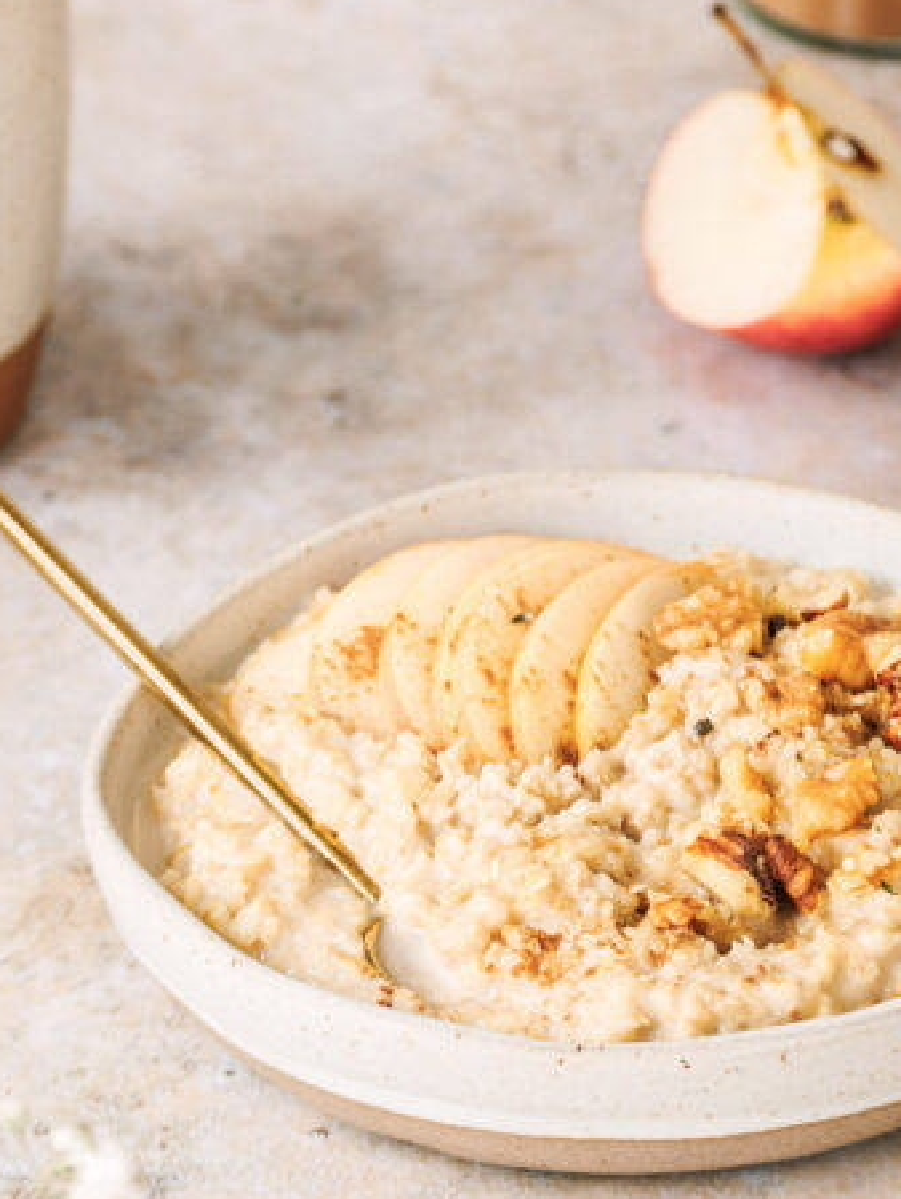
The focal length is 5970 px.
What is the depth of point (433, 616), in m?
1.051
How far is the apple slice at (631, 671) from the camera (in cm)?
104.3
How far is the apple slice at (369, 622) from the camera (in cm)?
105.0
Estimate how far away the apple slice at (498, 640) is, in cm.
104.2
